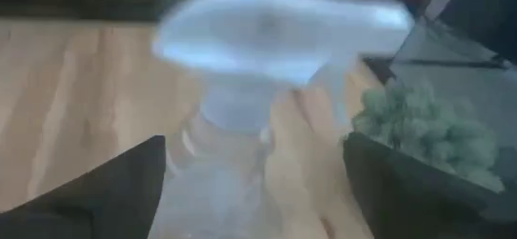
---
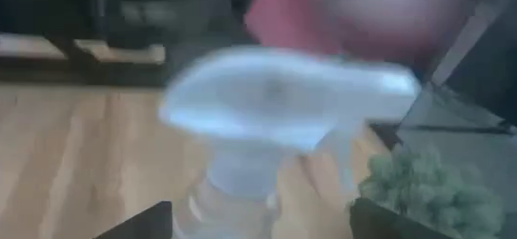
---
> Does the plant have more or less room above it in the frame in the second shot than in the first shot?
More.
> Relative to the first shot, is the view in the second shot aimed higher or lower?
Higher.
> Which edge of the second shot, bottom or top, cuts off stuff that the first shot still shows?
Bottom.
